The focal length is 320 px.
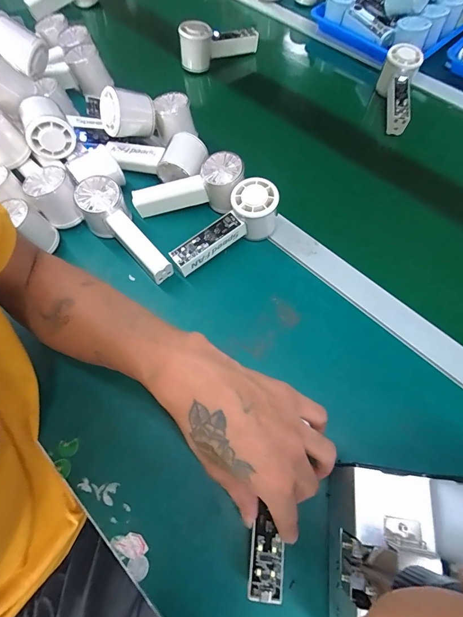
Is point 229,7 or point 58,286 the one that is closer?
point 58,286

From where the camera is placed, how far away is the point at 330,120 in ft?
1.87

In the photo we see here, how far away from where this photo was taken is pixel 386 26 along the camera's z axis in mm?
570

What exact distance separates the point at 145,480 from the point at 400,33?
81.4 cm

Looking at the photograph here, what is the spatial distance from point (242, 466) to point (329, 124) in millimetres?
593

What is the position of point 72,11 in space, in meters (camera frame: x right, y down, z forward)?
(-0.350, -0.656, 0.705)

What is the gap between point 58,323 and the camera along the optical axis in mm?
278

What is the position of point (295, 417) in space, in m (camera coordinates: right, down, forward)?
(0.048, 0.082, 0.240)

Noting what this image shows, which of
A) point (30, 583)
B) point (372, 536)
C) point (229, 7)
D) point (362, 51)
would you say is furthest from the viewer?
point (229, 7)

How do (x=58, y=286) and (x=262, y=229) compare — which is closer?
(x=58, y=286)

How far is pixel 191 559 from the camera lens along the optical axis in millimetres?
282

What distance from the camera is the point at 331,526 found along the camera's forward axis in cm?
28.3

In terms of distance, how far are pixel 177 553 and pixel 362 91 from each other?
0.85 m

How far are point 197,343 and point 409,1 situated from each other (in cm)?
69.5

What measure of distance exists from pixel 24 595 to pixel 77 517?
0.281 feet

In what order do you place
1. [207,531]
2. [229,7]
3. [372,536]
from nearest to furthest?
1. [372,536]
2. [207,531]
3. [229,7]

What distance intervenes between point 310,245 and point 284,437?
272 millimetres

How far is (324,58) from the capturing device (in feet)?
2.15

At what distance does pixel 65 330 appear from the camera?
275 mm

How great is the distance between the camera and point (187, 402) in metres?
0.21

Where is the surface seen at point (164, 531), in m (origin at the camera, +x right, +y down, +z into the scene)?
(-0.061, 0.201, 0.291)

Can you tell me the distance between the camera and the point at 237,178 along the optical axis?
0.40 m
